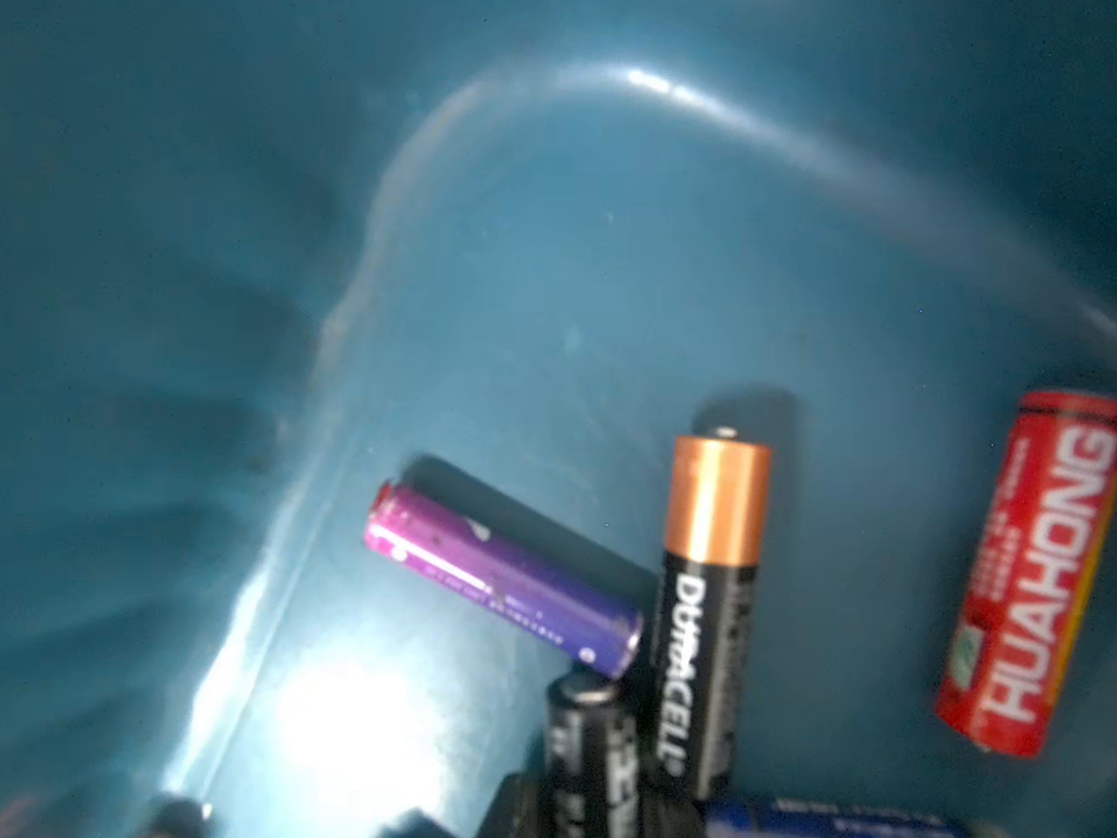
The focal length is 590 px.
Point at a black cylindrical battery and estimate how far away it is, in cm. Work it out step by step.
Position in the image: (593, 764)
Edges: (549, 804), (639, 801)
Span in pixels = sqrt((639 - 549)^2 + (804 - 801)^2) = 90 px
Actual span ≈ 1.3 cm
Distance from the camera = focal length * actual span / span in pixels = 590 * 1.3 / 90 = 8.5 cm
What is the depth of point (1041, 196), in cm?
8.3
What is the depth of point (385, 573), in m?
0.096
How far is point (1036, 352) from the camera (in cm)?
9.0
